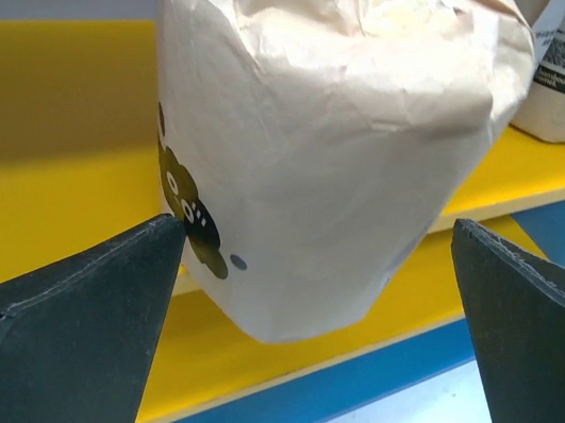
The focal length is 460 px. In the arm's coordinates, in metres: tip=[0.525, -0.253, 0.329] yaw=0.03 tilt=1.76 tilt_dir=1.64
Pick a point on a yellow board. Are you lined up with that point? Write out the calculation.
Yellow board: at (20, 157)
Where the gripper would land if it went straight down: (314, 225)
Error right in the picture ≈ -0.123 m
Error up in the picture ≈ 0.048 m
Picture right, in the arm's axes = (cos(yaw), sin(yaw)) = (cos(0.03), sin(0.03)) = (1.000, 0.030)
Picture up, in the arm's axes = (-sin(yaw), cos(yaw)) = (-0.030, 1.000)
Move = error right × picture right + error up × picture up = -0.123 × (1.000, 0.030) + 0.048 × (-0.030, 1.000) = (-0.124, 0.044) m
Target = tip + move = (0.525, -0.253) + (-0.124, 0.044) = (0.401, -0.209) m
Length of the move = √((-0.124)² + 0.044²) = 0.132 m
Lined up (within 0.02 m)? 0.132 ≥ 0.02, so no
